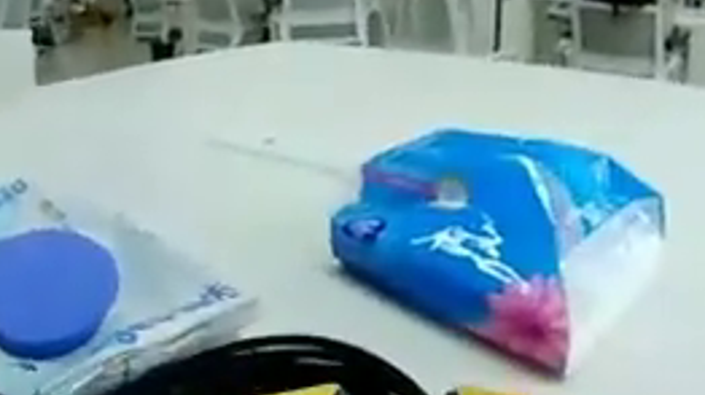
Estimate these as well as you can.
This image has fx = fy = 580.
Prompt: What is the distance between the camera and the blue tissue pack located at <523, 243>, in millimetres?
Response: 222 millimetres

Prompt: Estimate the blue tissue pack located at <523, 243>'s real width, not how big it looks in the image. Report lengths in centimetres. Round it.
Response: 9 centimetres

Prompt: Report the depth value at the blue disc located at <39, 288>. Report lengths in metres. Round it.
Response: 0.22 metres

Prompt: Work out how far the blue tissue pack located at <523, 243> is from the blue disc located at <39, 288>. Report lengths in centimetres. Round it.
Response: 21 centimetres

